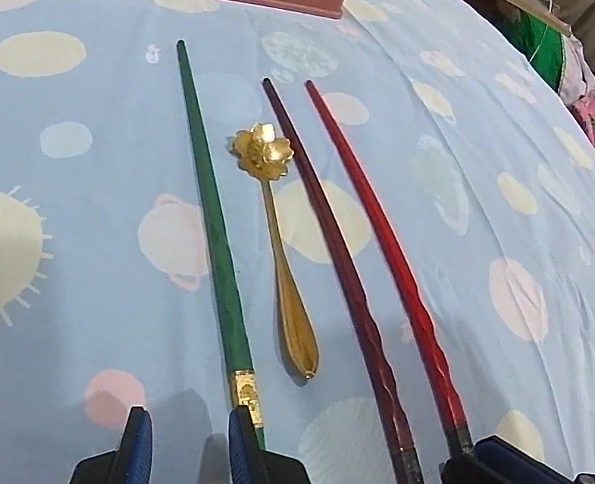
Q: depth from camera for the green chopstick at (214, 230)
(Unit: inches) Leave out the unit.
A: 7.0
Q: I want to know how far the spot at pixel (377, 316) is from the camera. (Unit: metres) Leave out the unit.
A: 0.182
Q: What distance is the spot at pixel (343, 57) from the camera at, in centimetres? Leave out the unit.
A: 30.6
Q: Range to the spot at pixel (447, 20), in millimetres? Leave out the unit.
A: 479
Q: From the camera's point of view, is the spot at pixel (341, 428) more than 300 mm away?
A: no
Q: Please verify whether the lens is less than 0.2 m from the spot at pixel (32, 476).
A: yes
